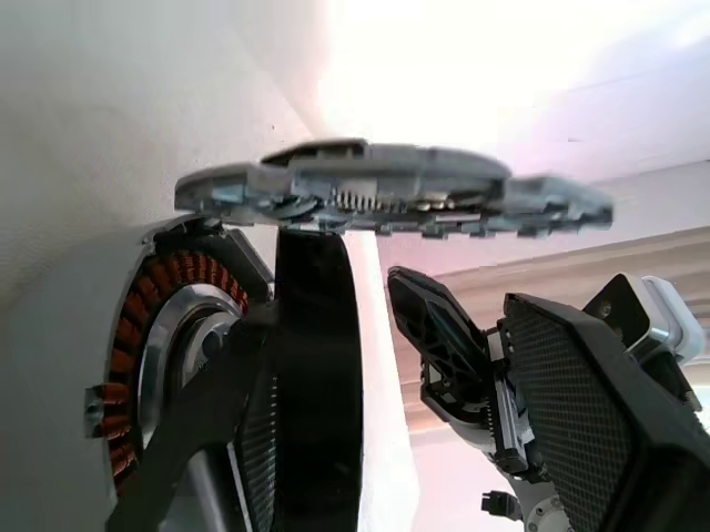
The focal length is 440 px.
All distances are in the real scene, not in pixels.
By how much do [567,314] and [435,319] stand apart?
108 mm

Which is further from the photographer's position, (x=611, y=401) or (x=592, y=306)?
(x=592, y=306)

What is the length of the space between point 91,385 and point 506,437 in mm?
169

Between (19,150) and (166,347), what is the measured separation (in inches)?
2.27

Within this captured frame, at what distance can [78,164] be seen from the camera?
0.114m

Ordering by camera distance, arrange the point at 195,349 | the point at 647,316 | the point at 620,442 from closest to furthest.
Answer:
the point at 620,442
the point at 195,349
the point at 647,316

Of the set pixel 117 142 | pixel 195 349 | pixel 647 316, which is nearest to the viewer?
pixel 195 349

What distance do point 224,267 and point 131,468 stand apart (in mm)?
60

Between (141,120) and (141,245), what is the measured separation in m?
0.087

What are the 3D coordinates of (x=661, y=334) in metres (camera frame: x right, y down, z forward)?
(0.122, 0.027, 0.172)

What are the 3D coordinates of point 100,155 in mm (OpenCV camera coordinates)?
(-74, -32, 123)

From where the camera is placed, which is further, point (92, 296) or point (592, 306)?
point (592, 306)

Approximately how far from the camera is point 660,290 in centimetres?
18.7

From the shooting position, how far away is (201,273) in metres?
0.110

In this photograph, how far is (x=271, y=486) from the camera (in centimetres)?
8.1

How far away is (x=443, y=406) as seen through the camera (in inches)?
8.60

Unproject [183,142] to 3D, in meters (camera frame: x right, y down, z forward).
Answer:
(-0.069, -0.050, 0.170)

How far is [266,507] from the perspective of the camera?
77 millimetres

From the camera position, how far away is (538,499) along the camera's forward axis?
25.2 centimetres

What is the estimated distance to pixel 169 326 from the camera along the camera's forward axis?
0.309ft

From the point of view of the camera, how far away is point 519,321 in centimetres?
9.9

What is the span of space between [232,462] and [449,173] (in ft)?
0.171

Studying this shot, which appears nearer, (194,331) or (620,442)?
(620,442)
